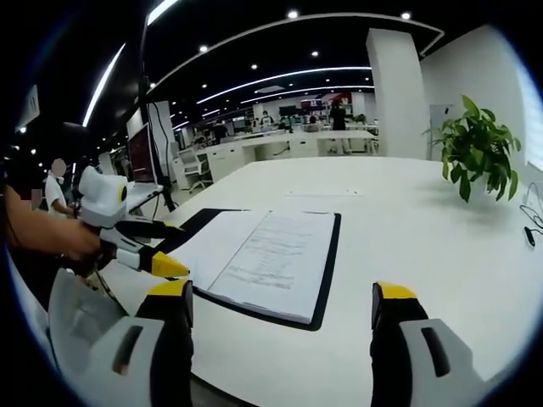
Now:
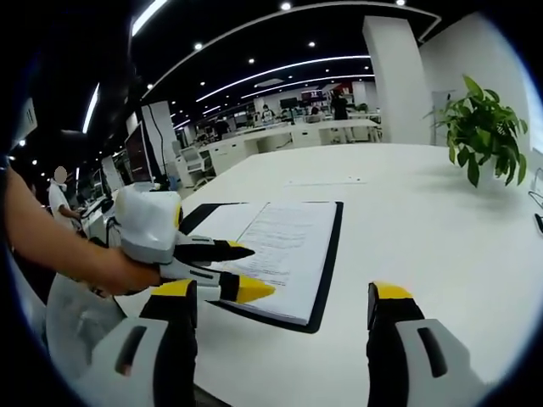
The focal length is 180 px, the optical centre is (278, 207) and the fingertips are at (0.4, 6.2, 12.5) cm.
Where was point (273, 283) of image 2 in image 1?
[278, 286]
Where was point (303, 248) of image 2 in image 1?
[305, 255]
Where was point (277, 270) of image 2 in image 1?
[282, 275]
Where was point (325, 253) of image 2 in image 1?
[325, 260]
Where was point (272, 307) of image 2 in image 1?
[276, 306]
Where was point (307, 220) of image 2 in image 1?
[308, 229]
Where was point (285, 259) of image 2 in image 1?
[289, 265]
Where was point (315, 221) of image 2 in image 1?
[315, 231]
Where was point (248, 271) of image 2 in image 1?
[254, 275]
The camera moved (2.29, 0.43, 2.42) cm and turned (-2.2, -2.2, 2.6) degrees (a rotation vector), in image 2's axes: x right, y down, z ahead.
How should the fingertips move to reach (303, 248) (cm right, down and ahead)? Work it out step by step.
Same point in image 1: (305, 255)
Lens distortion: small
With the camera's turn undone = (305, 255) rotated by (2.2, 2.2, -2.6) degrees = (314, 247)
Shift in x = 314 - 303 = 11 px
Pixels from centre = 314 - 278 = 36 px
Depth = (focal length × move right - pixels from centre × move ahead) / shift = (180 × 2.29 - 36 × 2.42) / 11 = (412.2 - 87.12) / 11 = 325.08 / 11 = 29.6 cm
Right of the camera = (x - centre x) × depth / focal length = (303 - 278) × 29.6 / 180 = 4.1 cm
Down from the camera = (y - centre y) × depth / focal length = (248 - 207) × 29.6 / 180 = 6.7 cm
From the fingertips = (right, down, depth) - fingertips = (4.1, 6.7, 29.6) - (0.4, 6.2, 12.5) = (3.7, 0.5, 17.1) cm
Between the fingers? no
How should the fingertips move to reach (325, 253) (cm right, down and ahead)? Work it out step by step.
Same point in image 1: (325, 260)
Lens distortion: small
With the camera's turn undone = (325, 260) rotated by (2.2, 2.2, -2.6) degrees = (334, 251)
Shift in x = 334 - 325 = 9 px, too small to triangulate
Depth ≈ 28.3 cm
Right of the camera ≈ 7.7 cm
Down from the camera ≈ 7.5 cm
From the fingertips = (right, down, depth) - fingertips = (7.7, 7.5, 28.3) - (0.4, 6.2, 12.5) = (7.3, 1.3, 15.8) cm
Between the fingers? no
